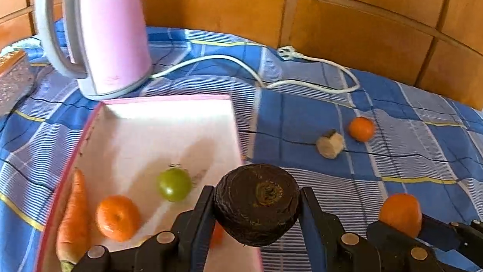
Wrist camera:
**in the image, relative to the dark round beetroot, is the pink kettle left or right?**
left

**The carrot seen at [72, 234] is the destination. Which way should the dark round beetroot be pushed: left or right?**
left

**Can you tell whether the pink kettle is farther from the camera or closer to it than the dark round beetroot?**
farther

